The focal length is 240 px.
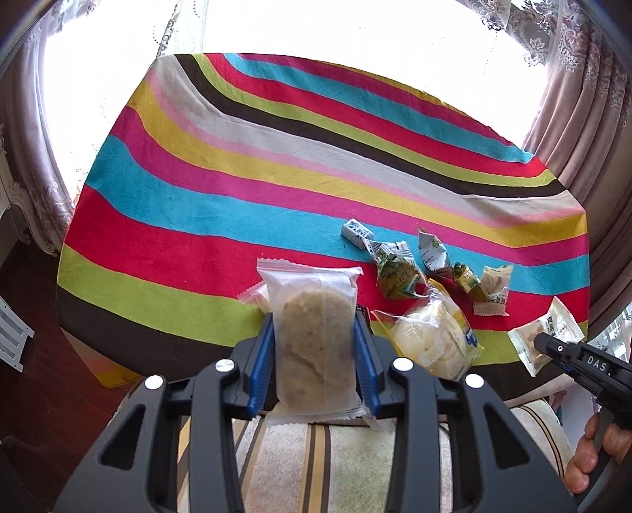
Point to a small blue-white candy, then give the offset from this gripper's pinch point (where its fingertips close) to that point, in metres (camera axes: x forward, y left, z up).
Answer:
(356, 231), offset (0.135, -0.045, 0.066)

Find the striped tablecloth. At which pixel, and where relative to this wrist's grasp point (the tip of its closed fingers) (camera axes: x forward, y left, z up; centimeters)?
(237,197), offset (15.4, 9.6, 11.2)

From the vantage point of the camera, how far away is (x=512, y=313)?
25.4 centimetres

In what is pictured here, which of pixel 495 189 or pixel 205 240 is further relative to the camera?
pixel 495 189

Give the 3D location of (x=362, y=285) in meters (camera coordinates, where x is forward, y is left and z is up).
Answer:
(0.239, -0.047, -0.025)

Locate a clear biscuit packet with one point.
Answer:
(494, 290)

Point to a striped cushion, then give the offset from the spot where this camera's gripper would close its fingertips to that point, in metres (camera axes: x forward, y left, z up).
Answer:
[336,466], offset (-0.021, -0.013, -0.092)

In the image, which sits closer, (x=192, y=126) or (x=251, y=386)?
(x=251, y=386)

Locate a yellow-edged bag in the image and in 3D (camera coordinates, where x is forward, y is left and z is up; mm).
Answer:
[433,339], at (160, -88, -60)

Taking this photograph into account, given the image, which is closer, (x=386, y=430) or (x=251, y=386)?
(x=251, y=386)

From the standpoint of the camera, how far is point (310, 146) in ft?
1.234

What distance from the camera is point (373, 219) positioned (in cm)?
31.2

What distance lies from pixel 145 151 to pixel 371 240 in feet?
1.011

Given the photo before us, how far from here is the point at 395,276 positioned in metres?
0.198

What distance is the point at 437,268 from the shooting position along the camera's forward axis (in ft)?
0.770

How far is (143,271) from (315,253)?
18.1 centimetres

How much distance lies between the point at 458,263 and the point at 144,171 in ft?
1.322

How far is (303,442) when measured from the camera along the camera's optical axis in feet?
0.413

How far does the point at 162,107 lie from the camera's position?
24.3 centimetres

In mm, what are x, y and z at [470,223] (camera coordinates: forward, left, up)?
(375, -281, 65)

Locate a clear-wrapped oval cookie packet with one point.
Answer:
[314, 336]

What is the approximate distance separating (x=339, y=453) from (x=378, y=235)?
24.0 centimetres

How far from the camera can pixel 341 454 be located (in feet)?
0.390
